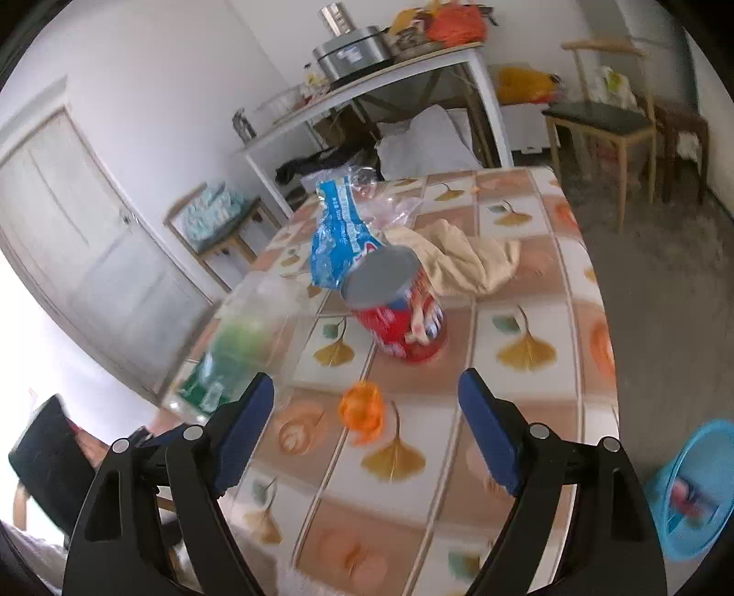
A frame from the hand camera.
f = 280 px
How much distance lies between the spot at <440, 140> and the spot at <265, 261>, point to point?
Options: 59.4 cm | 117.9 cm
117.9 cm
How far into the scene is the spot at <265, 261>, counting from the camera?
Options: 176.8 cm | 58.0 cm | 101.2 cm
58.0 cm
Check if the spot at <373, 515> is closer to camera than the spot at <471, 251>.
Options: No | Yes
Yes
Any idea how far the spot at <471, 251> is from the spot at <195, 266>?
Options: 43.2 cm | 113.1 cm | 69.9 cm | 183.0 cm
183.0 cm
